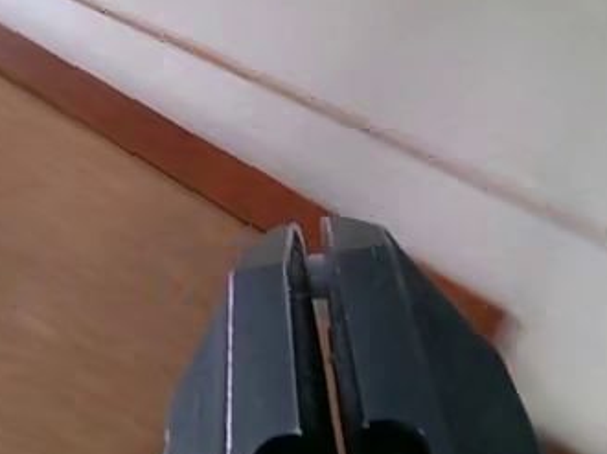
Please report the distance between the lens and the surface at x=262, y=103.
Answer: 25.5 cm
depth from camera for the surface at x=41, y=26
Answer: 25.9 cm
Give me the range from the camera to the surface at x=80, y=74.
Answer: 24.1 cm
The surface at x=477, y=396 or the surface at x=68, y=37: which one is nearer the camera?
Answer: the surface at x=477, y=396
